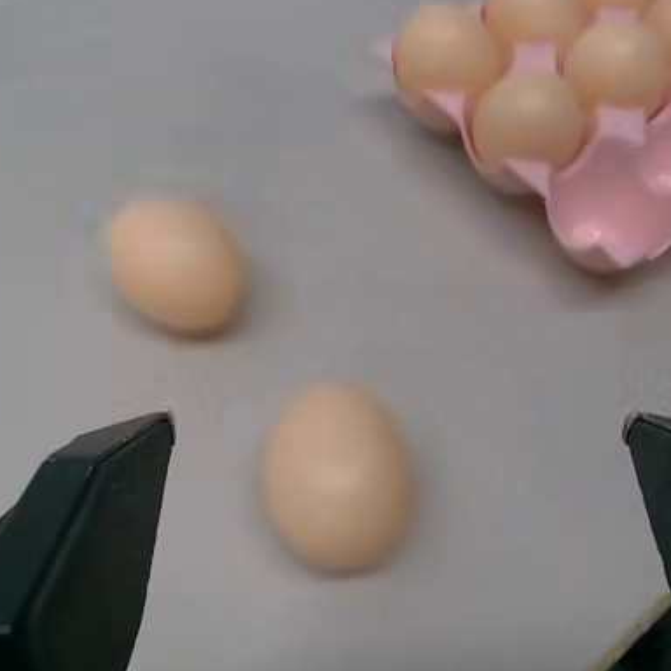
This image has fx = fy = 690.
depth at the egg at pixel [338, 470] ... 16.9 centimetres.
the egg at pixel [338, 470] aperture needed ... 3.9 centimetres.
